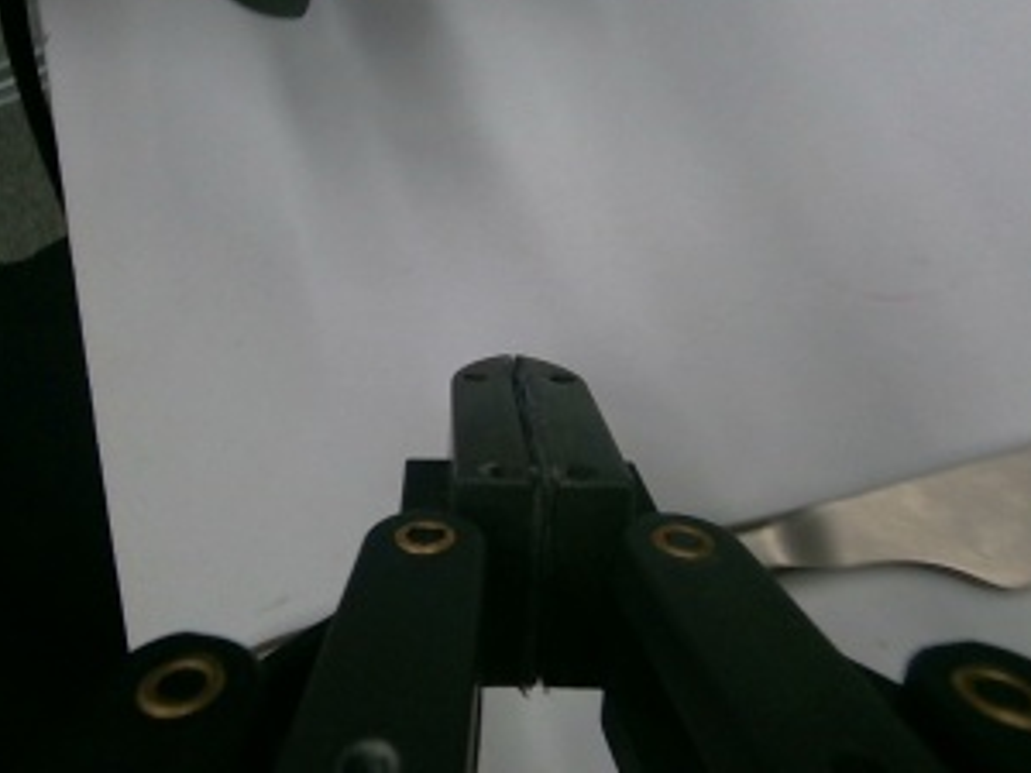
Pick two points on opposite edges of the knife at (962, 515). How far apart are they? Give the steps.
Actual size ≈ 1.9 cm
Edges: (950, 470), (981, 582)
Size in the image = √((981 - 950)² + (582 - 470)²) = 116 px
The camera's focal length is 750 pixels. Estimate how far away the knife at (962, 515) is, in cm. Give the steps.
Depth = focal length · actual size / size in the image = 750 · 1.9 / 116 = 12.3 cm
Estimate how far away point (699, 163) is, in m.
0.159
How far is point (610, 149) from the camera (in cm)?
16.4
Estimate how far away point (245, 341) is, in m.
0.163
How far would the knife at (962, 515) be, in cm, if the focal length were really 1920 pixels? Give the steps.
Depth = focal length · actual size / size in the image = 1920 · 1.9 / 116 = 31.4 cm
